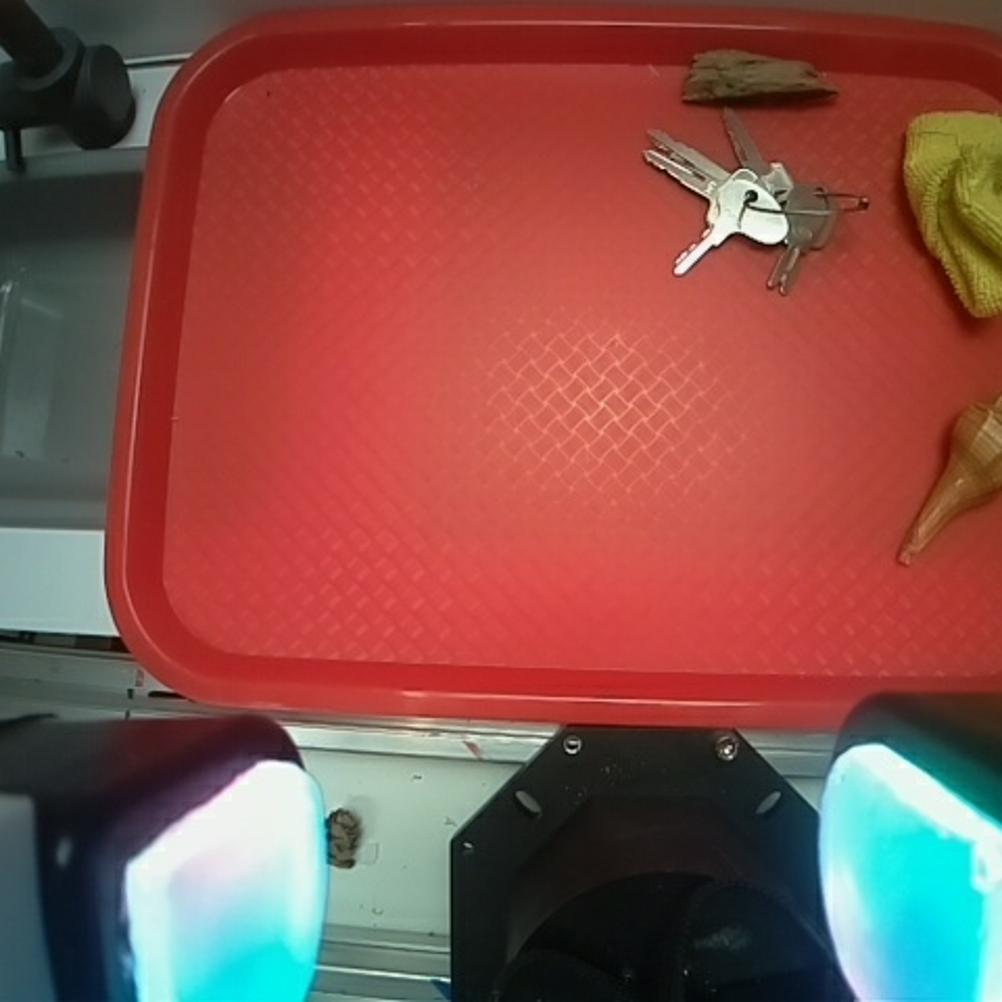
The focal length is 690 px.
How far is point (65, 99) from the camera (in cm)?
28.4
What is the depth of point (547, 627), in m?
0.28
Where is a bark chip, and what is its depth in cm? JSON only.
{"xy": [754, 80], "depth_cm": 28.3}
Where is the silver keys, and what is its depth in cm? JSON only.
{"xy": [750, 205], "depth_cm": 28.7}
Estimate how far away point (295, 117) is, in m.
0.30
